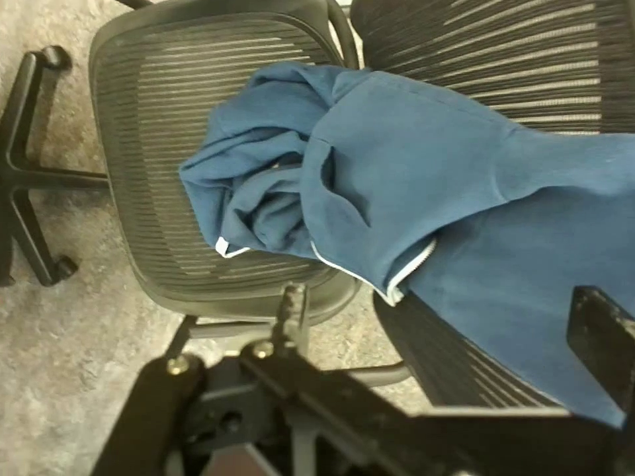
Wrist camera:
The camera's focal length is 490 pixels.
> how far away is the surface at (x=221, y=71) from the camera in this shot
Round it.
77 cm
> Is the surface at (x=110, y=91) or the surface at (x=294, y=406) the nearer one?
the surface at (x=294, y=406)
> Could you tell me how far apart the surface at (x=294, y=406) and the surface at (x=110, y=91) really are? Round it.
83 cm
